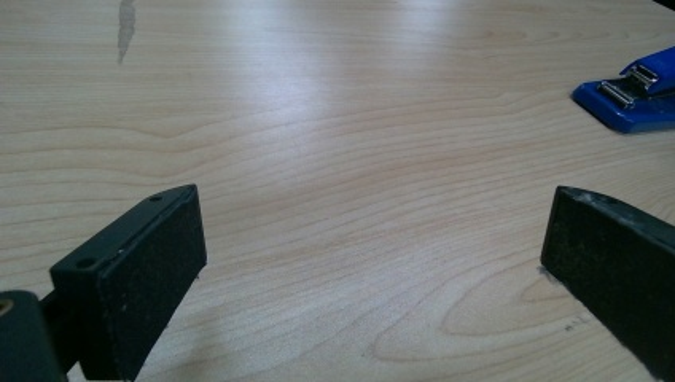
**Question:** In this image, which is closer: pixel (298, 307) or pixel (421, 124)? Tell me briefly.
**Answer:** That would be pixel (298, 307).

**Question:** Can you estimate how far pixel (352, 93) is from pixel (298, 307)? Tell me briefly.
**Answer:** approx 13.9 centimeters

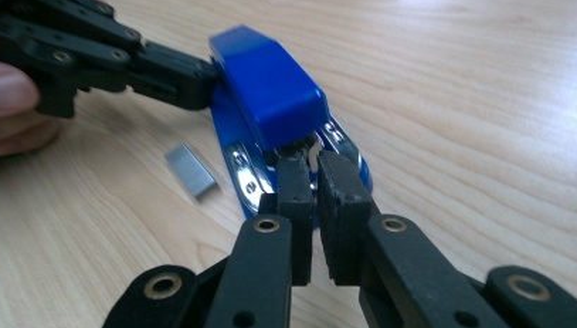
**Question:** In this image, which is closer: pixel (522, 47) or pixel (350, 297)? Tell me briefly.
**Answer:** That would be pixel (350, 297).

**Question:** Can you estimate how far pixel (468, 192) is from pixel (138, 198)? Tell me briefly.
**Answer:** approx 15.6 centimeters

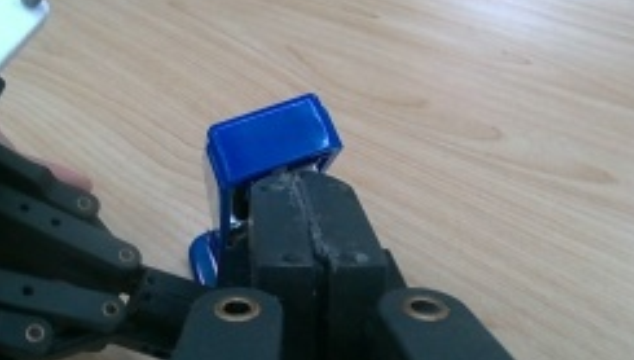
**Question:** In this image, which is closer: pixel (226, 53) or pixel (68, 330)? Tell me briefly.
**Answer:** That would be pixel (68, 330).

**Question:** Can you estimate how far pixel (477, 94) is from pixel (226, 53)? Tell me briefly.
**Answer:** approx 15.0 centimeters

